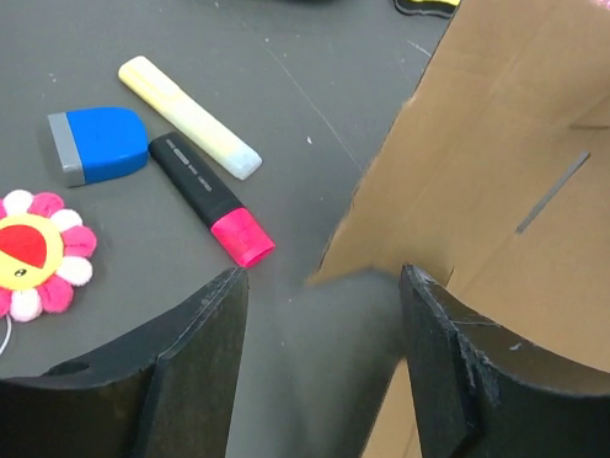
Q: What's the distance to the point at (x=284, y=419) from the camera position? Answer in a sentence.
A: The depth is 10.5 inches.
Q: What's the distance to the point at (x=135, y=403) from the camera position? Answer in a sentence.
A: The depth is 2.6 inches.
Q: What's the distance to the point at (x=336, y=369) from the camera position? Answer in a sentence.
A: The depth is 11.3 inches.
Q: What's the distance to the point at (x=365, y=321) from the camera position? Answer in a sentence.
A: The depth is 12.1 inches.
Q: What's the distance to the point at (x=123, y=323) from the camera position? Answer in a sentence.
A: The depth is 10.5 inches.
